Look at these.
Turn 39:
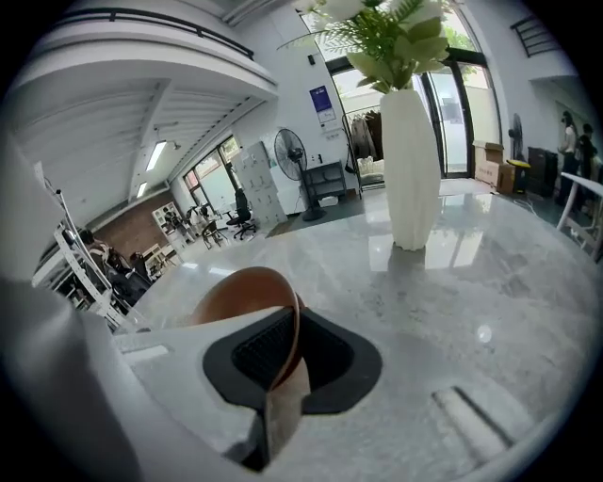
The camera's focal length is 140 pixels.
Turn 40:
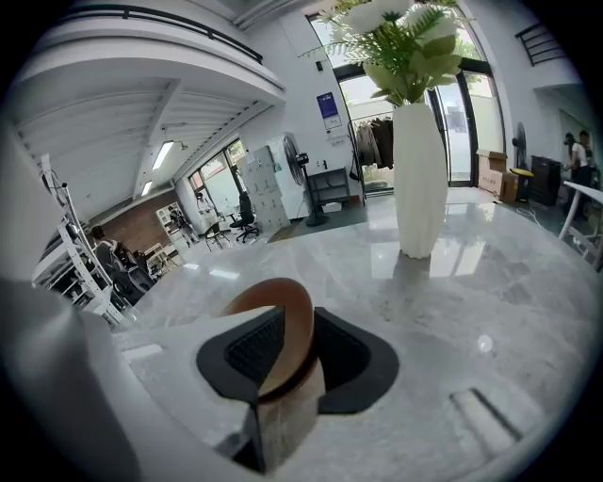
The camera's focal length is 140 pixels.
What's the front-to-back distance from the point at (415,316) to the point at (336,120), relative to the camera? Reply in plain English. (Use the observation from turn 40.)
The gap is 1.95 meters.
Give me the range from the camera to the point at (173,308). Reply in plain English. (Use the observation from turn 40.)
0.25 meters.
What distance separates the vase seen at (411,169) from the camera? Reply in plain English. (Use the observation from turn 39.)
The vase seen at (411,169) sits about 0.14 meters away.
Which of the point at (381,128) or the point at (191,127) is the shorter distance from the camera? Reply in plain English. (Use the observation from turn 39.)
The point at (381,128), it seems.
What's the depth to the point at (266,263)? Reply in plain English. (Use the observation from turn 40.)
Roughly 0.32 meters from the viewpoint.
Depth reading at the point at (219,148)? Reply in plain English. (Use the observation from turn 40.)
I'd say 3.38 meters.
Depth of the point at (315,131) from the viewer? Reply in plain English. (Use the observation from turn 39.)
Estimated at 2.26 meters.
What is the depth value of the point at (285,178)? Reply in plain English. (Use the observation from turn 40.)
That's 2.59 meters.
